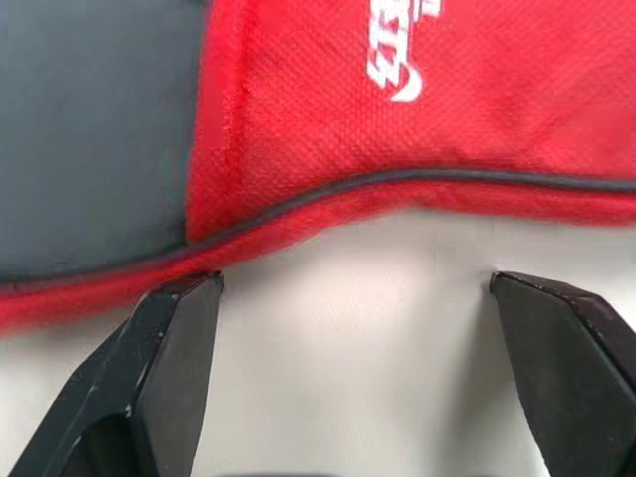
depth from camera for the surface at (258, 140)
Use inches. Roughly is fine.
4 inches

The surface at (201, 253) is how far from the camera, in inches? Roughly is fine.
4 inches

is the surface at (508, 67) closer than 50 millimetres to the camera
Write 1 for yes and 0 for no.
0

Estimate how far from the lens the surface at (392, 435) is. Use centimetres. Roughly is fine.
10 centimetres

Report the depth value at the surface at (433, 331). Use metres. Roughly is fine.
0.11 metres

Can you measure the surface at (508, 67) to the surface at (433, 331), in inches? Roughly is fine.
2 inches

